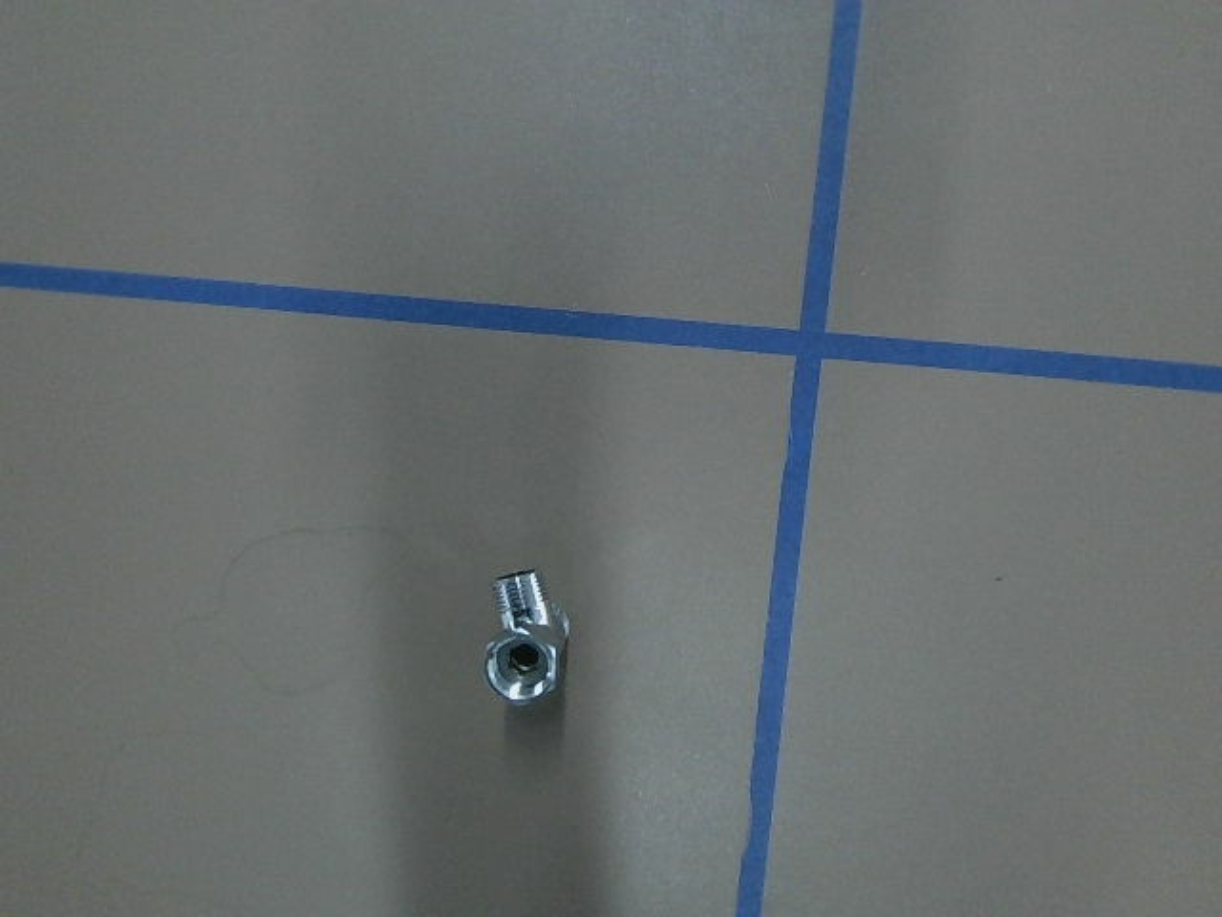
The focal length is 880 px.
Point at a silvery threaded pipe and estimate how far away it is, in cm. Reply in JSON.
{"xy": [524, 663], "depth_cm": 31.7}
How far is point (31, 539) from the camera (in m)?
0.371
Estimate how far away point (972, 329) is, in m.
0.338
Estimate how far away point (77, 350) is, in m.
0.366
